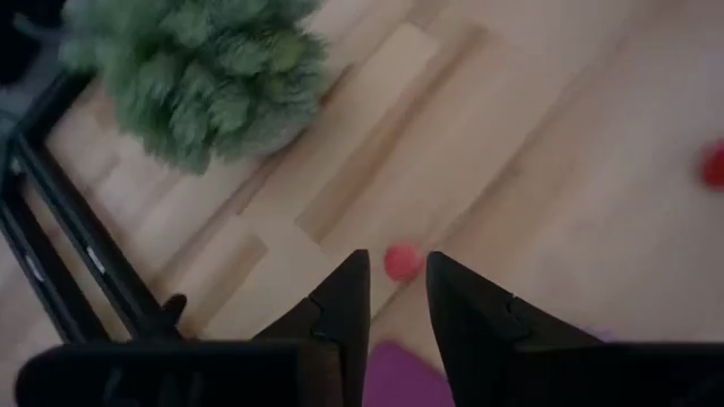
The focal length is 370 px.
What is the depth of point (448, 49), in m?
0.270
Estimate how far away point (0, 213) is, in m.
0.334
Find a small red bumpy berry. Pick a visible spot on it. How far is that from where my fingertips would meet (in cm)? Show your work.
Where the fingertips would meet: pixel (398, 271), depth: about 11.0 cm
Small red bumpy berry: pixel (403, 256), depth: about 24.3 cm
Forward = object depth - fingertip depth = 24.3 - 11.0 = 13.3 cm
Right of the fingertips: about 1.6 cm
Down from the fingertips: about 1.3 cm
Distance = sqrt(forward^2 + right^2 + down^2) = sqrt(13.3^2 + 1.6^2 + 1.3^2) = 13.5 cm
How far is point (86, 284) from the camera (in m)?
0.303
